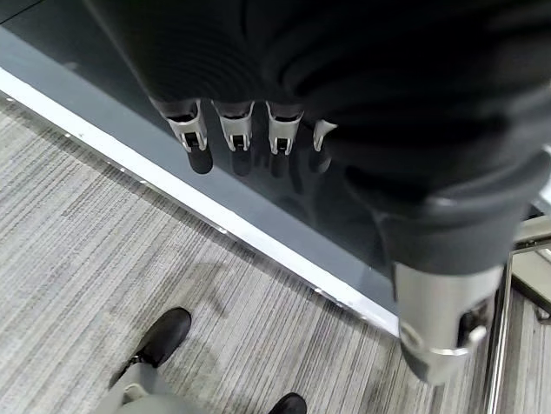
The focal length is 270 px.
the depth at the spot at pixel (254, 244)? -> 52.7 centimetres
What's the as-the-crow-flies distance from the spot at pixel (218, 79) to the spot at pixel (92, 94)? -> 58.4 centimetres
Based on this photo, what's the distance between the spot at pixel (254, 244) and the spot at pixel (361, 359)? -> 42.0 centimetres
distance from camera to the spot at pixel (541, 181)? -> 7.1 centimetres
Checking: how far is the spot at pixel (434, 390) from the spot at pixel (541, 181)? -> 86.5 centimetres
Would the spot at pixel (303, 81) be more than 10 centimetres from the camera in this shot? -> no
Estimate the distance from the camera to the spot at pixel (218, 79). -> 8.3 centimetres
